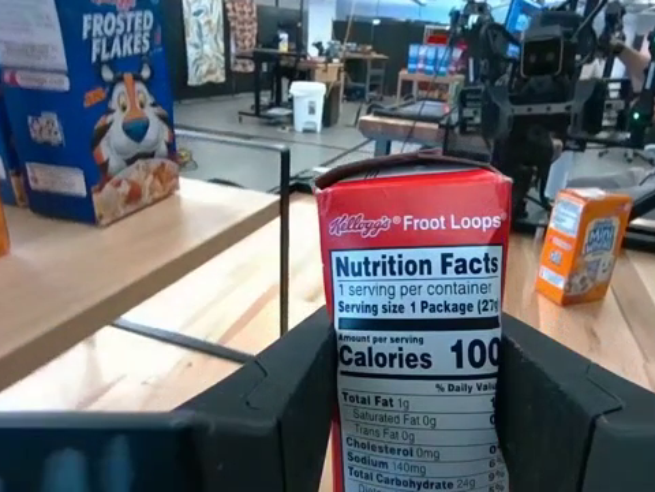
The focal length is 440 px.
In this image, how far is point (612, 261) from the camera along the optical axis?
0.463 meters

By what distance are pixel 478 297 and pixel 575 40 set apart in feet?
1.669

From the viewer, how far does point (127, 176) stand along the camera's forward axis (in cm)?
24.8

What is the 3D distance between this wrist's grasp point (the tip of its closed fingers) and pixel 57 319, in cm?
12.8

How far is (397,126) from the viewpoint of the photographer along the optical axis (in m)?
1.719

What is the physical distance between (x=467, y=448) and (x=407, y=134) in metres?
1.722

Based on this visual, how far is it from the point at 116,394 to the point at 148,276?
0.185 m

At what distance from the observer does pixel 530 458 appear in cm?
7.3

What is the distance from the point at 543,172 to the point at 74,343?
64.8cm

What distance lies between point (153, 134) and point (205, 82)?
20.798 ft

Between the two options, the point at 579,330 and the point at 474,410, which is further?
the point at 579,330

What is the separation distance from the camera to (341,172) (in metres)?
0.094

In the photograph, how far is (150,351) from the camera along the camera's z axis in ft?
1.254

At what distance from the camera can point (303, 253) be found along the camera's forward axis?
570 mm

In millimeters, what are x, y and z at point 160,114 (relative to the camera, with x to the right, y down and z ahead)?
(-96, -77, 268)

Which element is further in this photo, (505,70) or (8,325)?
(505,70)

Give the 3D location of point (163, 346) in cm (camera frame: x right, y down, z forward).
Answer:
(-13.8, 8.5, 38.8)

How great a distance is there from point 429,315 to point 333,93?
6309 millimetres

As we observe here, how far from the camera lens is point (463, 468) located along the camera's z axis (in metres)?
0.087

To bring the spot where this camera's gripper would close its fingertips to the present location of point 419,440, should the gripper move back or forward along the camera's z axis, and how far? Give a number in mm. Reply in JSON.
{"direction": "back", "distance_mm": 19}

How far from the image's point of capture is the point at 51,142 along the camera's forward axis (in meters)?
0.224

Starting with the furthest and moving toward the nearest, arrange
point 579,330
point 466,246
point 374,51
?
point 374,51 → point 579,330 → point 466,246

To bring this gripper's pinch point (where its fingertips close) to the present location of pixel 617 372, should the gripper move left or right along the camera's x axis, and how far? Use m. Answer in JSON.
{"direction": "right", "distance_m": 0.236}

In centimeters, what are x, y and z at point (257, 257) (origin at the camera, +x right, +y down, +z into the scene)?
(-8.5, 1.4, 55.7)

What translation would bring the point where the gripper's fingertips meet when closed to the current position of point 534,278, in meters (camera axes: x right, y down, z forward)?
(0.237, 0.020, 0.420)

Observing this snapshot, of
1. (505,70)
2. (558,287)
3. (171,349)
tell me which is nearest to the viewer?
(171,349)

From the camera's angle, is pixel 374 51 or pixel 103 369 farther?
pixel 374 51
